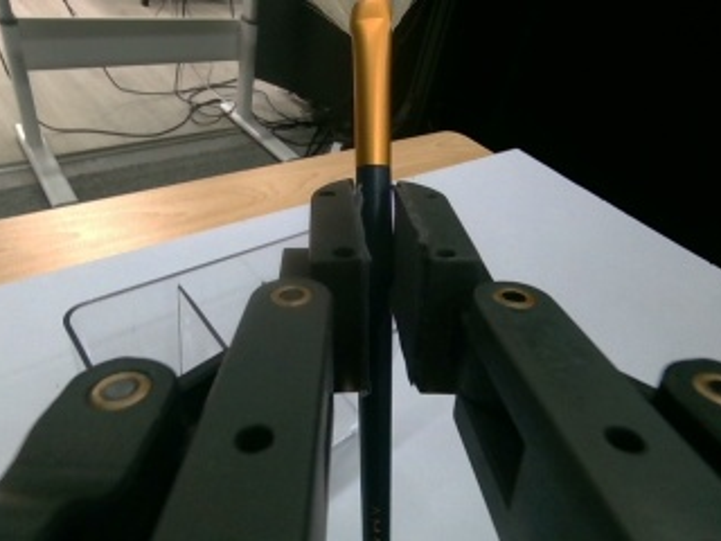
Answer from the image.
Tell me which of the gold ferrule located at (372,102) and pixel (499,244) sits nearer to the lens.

The gold ferrule located at (372,102).

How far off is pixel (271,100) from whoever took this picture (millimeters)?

2214 mm.

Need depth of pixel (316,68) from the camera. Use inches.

72.2 in.

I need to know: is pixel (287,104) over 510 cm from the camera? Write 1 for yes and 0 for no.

0

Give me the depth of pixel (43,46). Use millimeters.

1354 mm.

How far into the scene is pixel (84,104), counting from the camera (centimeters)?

183.3 cm.

